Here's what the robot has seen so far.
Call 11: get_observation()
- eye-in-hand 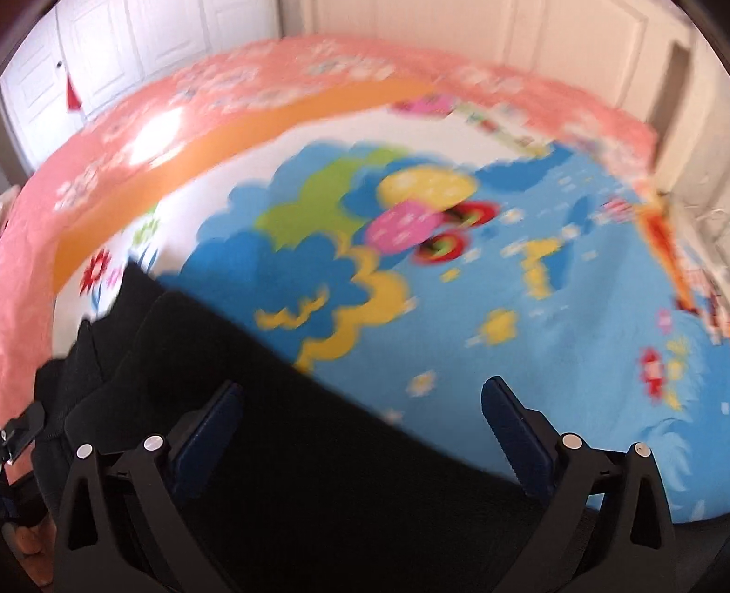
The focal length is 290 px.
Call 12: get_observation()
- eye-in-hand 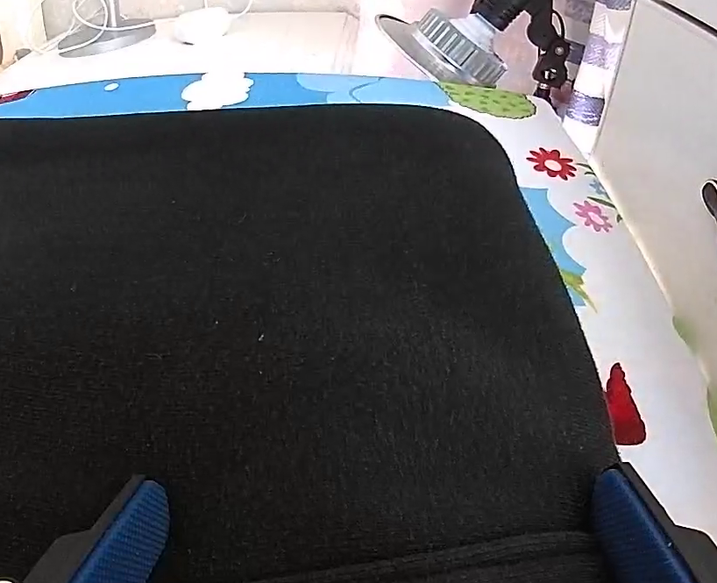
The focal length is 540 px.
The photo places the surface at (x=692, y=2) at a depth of 8.6 inches.
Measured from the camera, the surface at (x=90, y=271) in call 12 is 5.8 inches away.
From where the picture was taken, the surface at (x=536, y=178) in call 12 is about 12.9 inches away.
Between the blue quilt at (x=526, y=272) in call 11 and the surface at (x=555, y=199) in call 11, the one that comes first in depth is the blue quilt at (x=526, y=272) in call 11.
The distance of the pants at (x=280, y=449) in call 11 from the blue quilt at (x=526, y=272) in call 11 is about 6.6 inches.
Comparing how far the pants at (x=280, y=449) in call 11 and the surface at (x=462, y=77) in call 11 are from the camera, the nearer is the pants at (x=280, y=449) in call 11.
